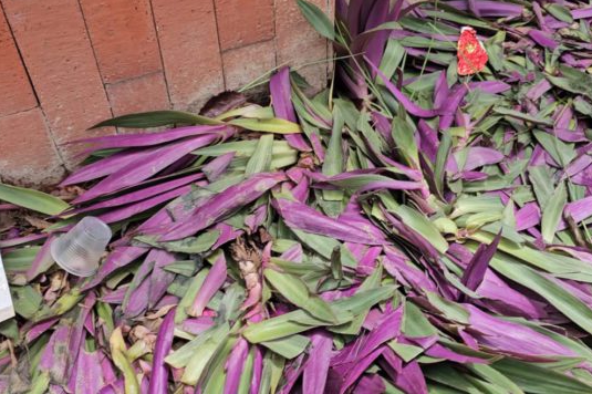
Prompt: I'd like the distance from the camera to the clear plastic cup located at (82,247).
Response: around 31 inches

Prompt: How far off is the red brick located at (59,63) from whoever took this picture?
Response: around 32 inches

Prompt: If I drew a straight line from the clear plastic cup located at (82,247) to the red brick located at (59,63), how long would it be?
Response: around 7 inches

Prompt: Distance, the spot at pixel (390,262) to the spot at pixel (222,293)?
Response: around 7 inches

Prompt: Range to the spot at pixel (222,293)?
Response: around 31 inches

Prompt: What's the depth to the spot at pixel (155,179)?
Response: around 33 inches

